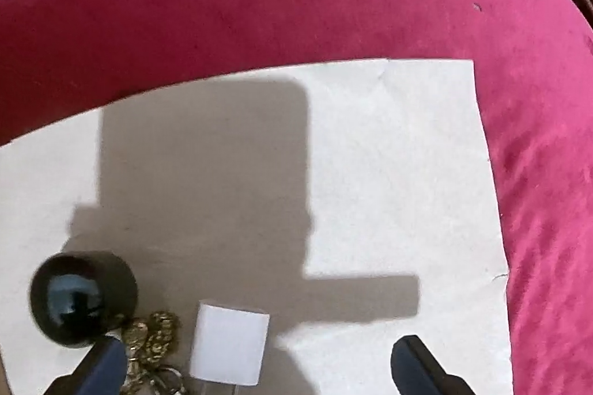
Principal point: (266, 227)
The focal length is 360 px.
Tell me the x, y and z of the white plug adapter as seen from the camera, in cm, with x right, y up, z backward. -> [-1.1, -3.8, -12.7]
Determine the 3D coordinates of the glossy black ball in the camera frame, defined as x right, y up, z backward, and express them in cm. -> [-6.5, -2.3, -11.2]
